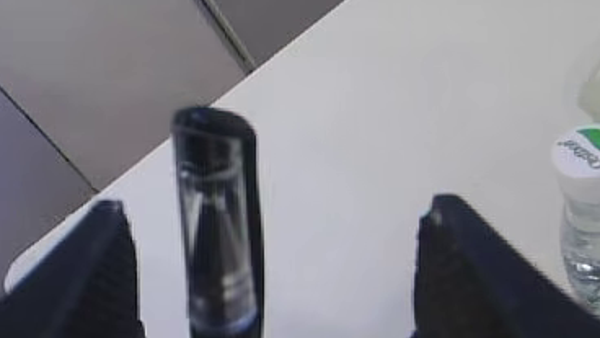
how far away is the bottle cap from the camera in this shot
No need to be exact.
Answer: 0.33 m
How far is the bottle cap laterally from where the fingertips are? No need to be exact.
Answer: right by 0.14 m
